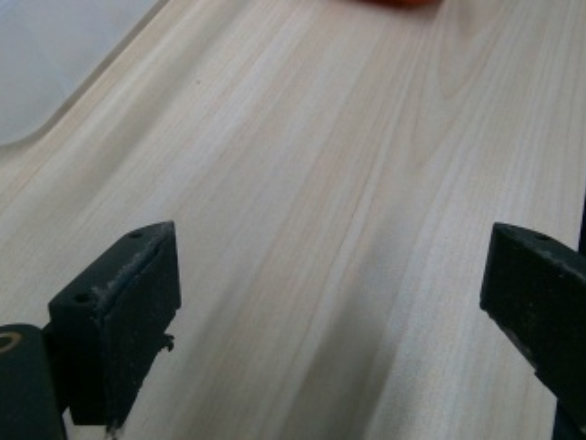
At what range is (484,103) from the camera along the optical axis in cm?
17.5

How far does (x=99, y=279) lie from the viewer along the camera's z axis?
6.9 centimetres

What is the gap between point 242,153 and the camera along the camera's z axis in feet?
0.491

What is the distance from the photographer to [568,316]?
7.0 centimetres

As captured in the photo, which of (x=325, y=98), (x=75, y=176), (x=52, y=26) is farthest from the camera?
(x=325, y=98)

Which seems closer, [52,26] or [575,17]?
[52,26]

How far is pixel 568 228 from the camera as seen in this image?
0.154 m

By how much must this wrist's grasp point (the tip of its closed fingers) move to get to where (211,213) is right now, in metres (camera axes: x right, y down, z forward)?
(-0.039, -0.010, 0.025)

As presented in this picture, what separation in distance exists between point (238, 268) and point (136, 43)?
0.105 meters

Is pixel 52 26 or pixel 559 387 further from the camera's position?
pixel 52 26

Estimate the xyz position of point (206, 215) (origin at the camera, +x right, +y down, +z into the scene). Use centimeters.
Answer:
(-3.0, -0.2, 13.8)

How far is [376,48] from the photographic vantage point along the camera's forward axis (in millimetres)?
179

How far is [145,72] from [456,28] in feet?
0.480

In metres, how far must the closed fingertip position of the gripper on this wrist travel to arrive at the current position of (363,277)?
0.029

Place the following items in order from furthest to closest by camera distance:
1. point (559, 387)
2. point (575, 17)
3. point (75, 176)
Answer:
point (575, 17) > point (75, 176) > point (559, 387)

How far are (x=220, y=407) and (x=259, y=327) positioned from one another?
0.025 metres

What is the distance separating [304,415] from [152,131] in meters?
0.111

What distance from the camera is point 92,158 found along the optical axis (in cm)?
14.1

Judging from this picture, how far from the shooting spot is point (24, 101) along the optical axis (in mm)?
122

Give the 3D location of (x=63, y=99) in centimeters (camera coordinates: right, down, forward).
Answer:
(-8.0, -4.2, 13.8)

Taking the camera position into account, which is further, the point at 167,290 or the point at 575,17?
the point at 575,17

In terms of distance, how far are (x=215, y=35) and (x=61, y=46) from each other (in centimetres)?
6.6

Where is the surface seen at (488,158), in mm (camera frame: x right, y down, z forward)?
(81, -25, 163)

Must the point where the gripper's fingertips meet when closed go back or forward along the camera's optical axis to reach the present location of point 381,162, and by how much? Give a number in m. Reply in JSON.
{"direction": "forward", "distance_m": 0.042}

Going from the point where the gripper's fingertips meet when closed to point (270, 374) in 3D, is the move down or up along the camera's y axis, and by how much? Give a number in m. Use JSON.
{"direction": "down", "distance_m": 0.040}

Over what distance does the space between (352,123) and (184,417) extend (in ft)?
0.394

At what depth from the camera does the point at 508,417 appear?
12.4cm
